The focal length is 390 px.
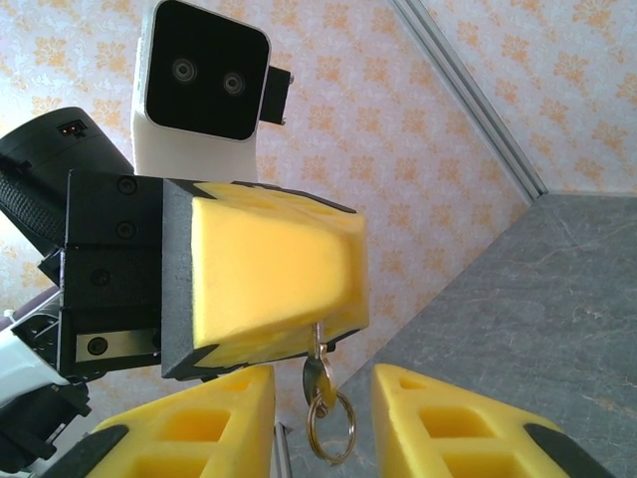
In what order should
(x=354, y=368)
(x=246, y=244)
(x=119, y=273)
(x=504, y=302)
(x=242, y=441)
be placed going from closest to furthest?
(x=242, y=441) → (x=246, y=244) → (x=119, y=273) → (x=504, y=302) → (x=354, y=368)

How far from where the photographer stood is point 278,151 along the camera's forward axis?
2.386ft

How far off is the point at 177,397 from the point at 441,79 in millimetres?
816

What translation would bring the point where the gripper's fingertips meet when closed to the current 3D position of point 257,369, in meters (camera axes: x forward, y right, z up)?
(-0.007, -0.015, 0.005)

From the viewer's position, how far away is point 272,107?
0.162 meters

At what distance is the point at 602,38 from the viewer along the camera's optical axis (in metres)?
0.497

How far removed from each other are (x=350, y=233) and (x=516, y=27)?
0.666 metres

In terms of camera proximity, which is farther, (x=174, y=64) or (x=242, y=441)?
(x=174, y=64)

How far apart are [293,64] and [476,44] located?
0.328 m

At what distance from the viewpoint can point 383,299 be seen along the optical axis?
0.808 metres

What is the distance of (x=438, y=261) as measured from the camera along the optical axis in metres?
0.821

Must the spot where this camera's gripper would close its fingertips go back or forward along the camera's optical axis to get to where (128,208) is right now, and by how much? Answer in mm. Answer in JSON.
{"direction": "forward", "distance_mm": 36}

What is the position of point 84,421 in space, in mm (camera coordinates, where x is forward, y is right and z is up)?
(425, -263, -205)

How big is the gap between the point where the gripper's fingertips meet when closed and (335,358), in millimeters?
743

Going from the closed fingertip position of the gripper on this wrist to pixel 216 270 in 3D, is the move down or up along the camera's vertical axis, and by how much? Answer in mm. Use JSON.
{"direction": "up", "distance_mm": 28}

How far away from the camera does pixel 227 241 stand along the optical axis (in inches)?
3.29

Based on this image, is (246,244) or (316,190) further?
(316,190)

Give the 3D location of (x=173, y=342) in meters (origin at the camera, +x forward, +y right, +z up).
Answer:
(0.096, -0.037, -0.026)

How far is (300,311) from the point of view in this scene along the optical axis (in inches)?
3.07

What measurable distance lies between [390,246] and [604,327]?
1.308ft

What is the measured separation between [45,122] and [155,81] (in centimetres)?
8.1

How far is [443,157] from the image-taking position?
2.602 ft

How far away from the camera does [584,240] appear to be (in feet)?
1.965

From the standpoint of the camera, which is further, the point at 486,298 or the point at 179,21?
the point at 486,298

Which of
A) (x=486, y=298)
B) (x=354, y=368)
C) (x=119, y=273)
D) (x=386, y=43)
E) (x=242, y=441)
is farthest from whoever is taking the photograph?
(x=354, y=368)

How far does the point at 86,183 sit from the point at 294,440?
71.3 cm

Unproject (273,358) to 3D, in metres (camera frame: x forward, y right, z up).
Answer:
(0.121, -0.015, -0.038)
